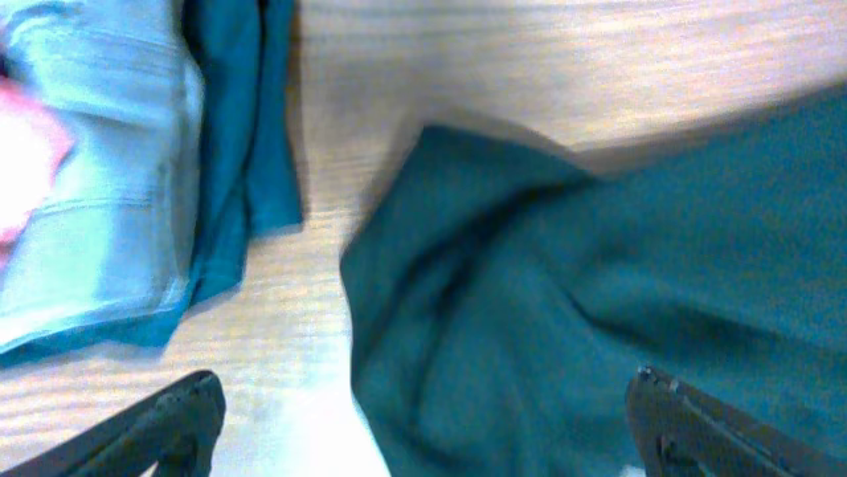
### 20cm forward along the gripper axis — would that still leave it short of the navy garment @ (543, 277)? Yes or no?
No.

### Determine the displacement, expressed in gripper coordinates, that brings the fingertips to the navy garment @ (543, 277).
Right 6.4cm, then down 4.9cm, then forward 12.9cm.

